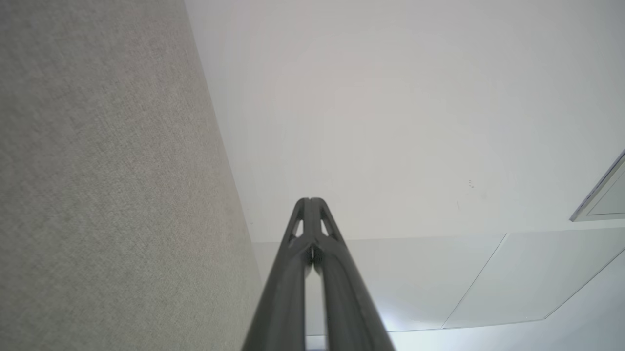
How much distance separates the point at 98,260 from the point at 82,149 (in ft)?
0.232

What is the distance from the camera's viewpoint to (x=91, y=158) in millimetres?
144

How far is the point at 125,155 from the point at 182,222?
0.091 metres

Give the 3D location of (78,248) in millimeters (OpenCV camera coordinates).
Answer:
(-135, 49, 136)

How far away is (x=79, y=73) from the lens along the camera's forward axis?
0.137m

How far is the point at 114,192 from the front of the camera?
160 mm

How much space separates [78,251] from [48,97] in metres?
0.088

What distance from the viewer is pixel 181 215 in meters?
0.235

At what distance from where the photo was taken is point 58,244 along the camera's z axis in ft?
0.412

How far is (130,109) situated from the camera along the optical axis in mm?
176

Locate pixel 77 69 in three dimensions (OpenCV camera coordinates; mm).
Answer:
(-135, -57, 136)

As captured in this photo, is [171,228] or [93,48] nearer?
[93,48]

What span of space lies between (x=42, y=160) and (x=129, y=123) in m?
0.064

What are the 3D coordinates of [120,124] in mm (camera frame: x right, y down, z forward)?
(-132, -30, 166)

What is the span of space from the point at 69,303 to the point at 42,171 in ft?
0.256

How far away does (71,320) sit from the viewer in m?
0.132

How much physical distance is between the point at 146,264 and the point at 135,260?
12 mm

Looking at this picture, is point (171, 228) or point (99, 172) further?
point (171, 228)

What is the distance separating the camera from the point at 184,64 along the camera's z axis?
251 millimetres

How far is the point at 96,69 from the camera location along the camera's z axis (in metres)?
0.149
